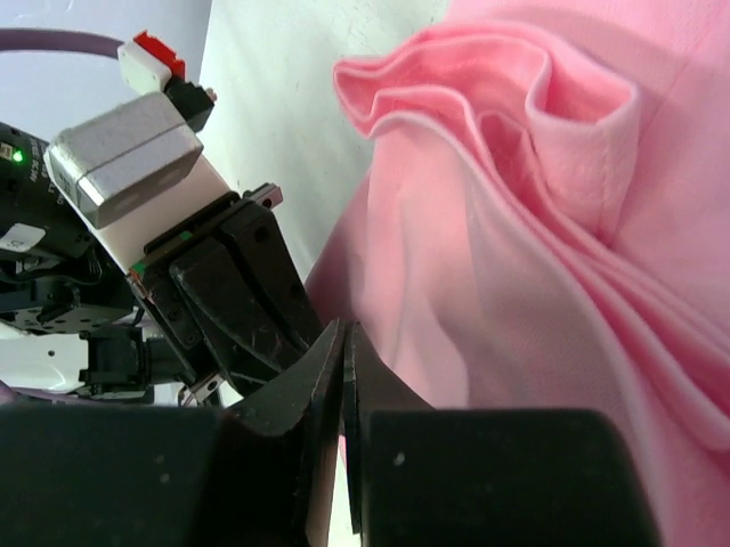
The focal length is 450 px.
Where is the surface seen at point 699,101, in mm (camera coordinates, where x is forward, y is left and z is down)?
(107, -81, -43)

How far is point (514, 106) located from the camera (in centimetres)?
14.4

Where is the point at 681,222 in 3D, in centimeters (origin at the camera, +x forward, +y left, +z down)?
(11.1, -8.0, -1.5)

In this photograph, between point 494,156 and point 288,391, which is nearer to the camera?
point 288,391

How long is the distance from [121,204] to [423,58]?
121 mm

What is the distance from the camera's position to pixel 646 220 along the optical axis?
11.8 cm

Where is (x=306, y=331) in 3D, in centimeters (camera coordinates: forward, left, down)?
(21.2, 2.8, 2.4)

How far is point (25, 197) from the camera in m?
0.20

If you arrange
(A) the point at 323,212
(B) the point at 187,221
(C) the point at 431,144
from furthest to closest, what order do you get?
1. (A) the point at 323,212
2. (B) the point at 187,221
3. (C) the point at 431,144

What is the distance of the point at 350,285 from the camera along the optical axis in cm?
23.2

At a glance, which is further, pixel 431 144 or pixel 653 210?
pixel 431 144

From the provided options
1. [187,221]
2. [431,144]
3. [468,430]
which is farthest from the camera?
[187,221]

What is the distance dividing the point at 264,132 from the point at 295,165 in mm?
83

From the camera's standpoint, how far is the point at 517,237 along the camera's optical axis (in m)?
0.13

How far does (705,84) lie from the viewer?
0.11 m

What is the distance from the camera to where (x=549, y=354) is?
5.09 inches

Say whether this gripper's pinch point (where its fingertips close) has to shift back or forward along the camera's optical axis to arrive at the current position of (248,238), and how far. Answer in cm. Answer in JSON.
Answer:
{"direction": "forward", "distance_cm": 4.3}

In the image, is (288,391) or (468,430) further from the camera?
(288,391)

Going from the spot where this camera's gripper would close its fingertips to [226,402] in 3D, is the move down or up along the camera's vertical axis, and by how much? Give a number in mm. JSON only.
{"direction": "down", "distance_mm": 119}

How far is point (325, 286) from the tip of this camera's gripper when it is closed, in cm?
10.5

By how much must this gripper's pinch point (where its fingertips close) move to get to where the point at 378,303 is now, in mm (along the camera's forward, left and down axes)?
(62, -12, -6)

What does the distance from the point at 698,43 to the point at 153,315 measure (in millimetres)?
212

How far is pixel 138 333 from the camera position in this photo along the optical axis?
0.54m

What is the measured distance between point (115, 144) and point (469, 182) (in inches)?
4.49

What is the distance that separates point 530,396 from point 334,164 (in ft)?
0.61

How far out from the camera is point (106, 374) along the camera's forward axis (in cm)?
49.5

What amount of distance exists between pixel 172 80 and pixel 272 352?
0.381 ft
